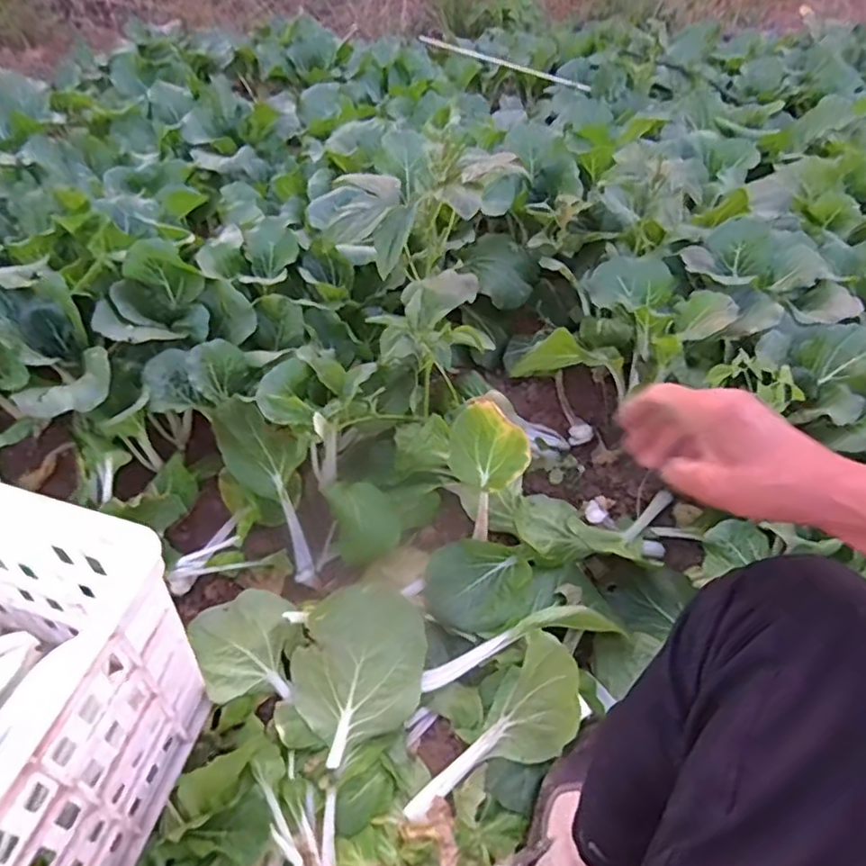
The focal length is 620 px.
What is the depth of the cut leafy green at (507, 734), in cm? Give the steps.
Opposite edges: (547, 632), (413, 819)
Physical span: about 23.9 cm
Span in the image = sqrt((547 - 413)^2 + (819 - 632)^2) = 230 px
Distance from the camera = focal length * physical span / span in the image = 620 * 23.9 / 230 = 64.4 cm
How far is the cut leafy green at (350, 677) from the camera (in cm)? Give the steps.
Opposite edges: (341, 589), (341, 766)
Physical span: about 19.2 cm
Span in the image = 766 - 589 = 177 px
Distance from the camera = focal length * physical span / span in the image = 620 * 19.2 / 177 = 67.3 cm
